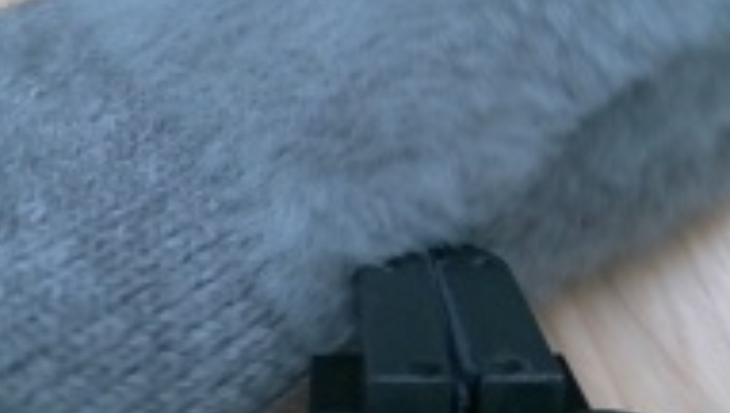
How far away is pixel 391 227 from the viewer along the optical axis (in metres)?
0.100

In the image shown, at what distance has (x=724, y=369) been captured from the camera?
0.107 meters

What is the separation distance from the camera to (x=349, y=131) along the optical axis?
0.101 m

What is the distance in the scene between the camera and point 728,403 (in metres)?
0.106

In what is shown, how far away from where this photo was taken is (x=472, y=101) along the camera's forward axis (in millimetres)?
100

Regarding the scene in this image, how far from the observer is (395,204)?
0.100m

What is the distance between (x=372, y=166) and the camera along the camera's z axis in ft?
0.330
